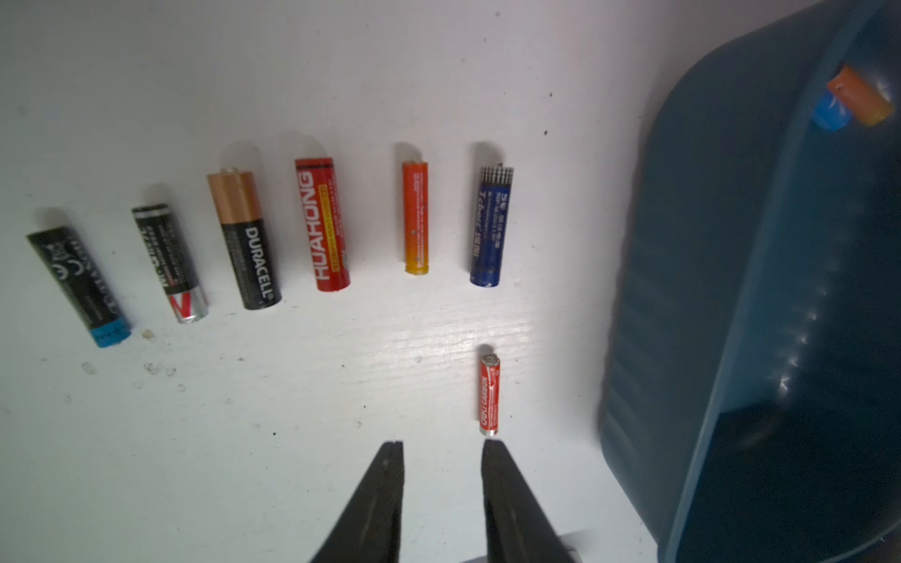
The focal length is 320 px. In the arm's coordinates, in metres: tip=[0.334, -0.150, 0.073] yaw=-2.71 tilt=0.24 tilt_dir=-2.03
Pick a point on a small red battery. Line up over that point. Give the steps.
Small red battery: at (489, 395)
Spot straight below the gripper: (422, 346)
Error right in the picture ≈ 0.032 m
Error up in the picture ≈ -0.026 m
Picture right, in the arm's axes = (cos(yaw), sin(yaw)) = (cos(-2.71), sin(-2.71)) = (-0.908, -0.418)
Picture up, in the arm's axes = (-sin(yaw), cos(yaw)) = (0.418, -0.908)
Move = error right × picture right + error up × picture up = 0.032 × (-0.908, -0.418) + (-0.026) × (0.418, -0.908) = (-0.040, 0.010) m
Target = tip + move = (0.334, -0.150) + (-0.040, 0.010) = (0.294, -0.140) m
Length of the move = √((-0.040)² + 0.010²) = 0.041 m
Lined up already (within 0.02 m)? 0.041 ≥ 0.02, so no
